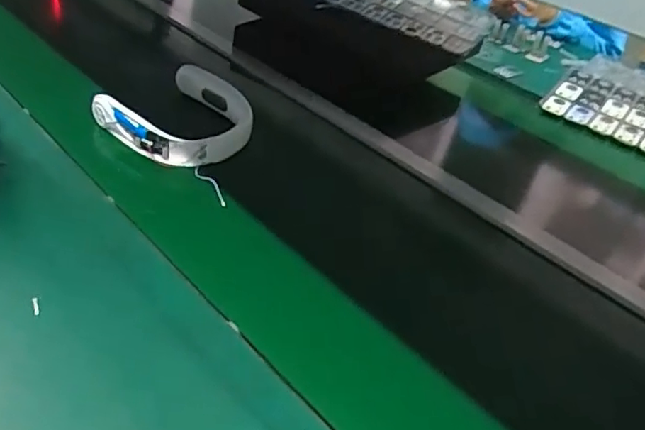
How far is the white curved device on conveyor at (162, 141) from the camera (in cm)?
84.3
